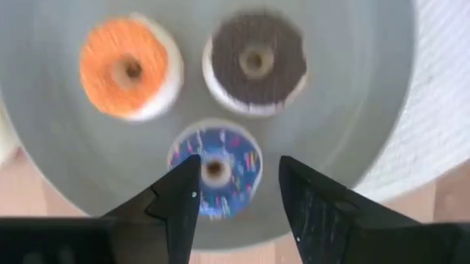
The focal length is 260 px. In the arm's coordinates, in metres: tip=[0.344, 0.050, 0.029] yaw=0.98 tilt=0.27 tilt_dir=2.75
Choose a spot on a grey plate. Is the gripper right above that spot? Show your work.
Grey plate: at (360, 114)
Going straight down, the gripper lands at: (241, 165)
Offset right in the image: about 0.063 m
Offset up in the image: about 0.024 m
Image right, in the arm's axes = (cos(yaw), sin(yaw)) = (cos(0.98), sin(0.98)) = (0.557, 0.830)
Image up, in the arm's axes = (-sin(yaw), cos(yaw)) = (-0.830, 0.557)
Move = offset right * image right + offset up * image up = 0.063 * (0.557, 0.830) + 0.024 * (-0.830, 0.557) = (0.015, 0.066) m
Target = tip + move = (0.344, 0.050) + (0.015, 0.066) = (0.359, 0.116) m
Length of the move = sqrt(0.015^2 + 0.066^2) = 0.068 m
Lined up (within 0.02 m)? 0.068 >= 0.02, so no
